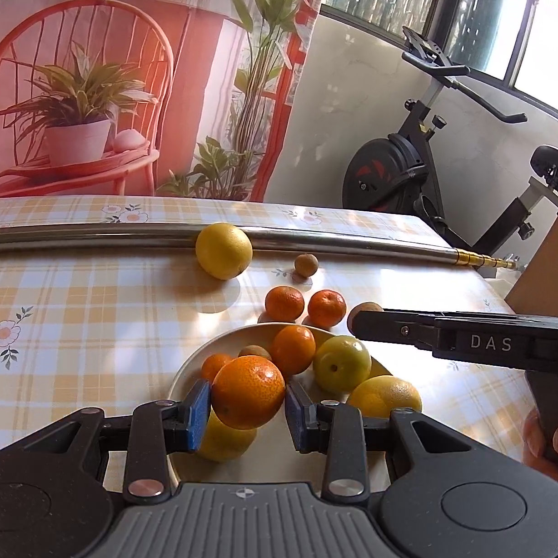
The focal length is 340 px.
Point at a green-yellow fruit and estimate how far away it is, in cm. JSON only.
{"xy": [342, 364], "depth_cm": 25.1}
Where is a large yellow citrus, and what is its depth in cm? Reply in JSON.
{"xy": [224, 250], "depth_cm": 32.6}
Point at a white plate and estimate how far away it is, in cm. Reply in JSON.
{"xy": [180, 377], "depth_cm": 22.6}
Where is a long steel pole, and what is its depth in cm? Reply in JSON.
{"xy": [48, 236], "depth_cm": 31.9}
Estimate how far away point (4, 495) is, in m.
0.05
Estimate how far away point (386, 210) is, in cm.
124.6
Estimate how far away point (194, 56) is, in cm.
59.7
